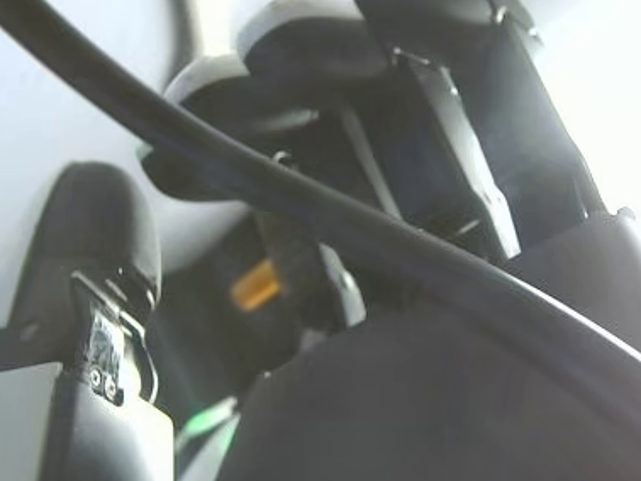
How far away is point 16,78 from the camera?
296mm

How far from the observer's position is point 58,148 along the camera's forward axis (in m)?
0.38

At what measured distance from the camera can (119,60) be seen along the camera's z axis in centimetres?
32.5

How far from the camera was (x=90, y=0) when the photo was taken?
0.27 meters

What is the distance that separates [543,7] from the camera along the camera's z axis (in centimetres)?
48.5

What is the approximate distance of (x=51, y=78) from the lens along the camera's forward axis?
0.31m

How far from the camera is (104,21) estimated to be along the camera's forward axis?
287 millimetres

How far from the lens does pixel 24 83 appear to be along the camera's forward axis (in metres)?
0.30

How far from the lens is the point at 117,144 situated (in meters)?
0.42
